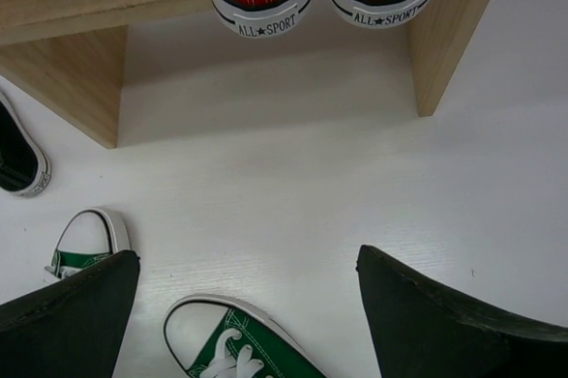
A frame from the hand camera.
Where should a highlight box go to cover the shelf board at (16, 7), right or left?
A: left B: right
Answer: A
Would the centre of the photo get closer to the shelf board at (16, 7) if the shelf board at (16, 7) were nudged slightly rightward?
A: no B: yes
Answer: B
